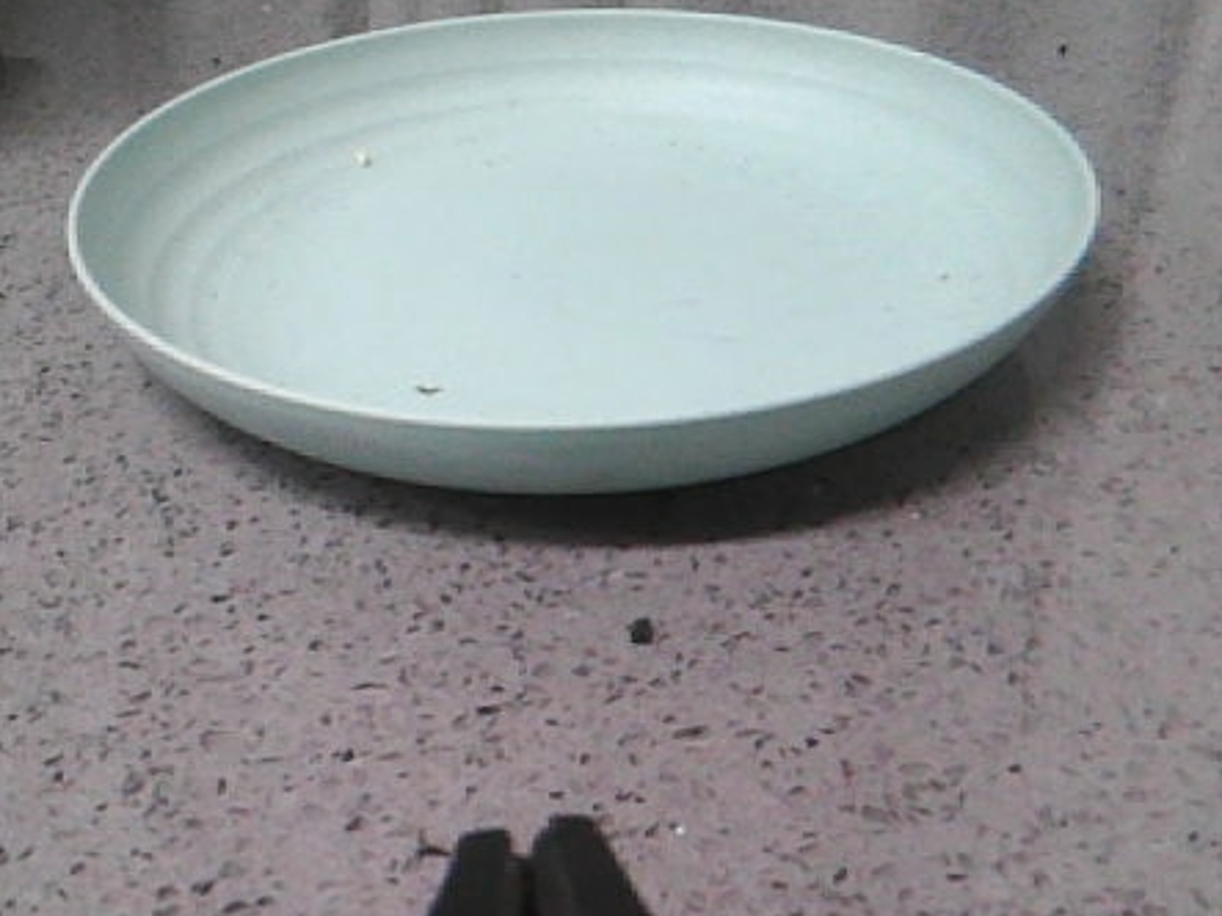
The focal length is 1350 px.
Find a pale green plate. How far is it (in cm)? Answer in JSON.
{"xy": [583, 233], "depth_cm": 30.3}
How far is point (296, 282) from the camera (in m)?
0.291
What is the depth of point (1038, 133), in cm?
28.0
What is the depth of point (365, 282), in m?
0.289
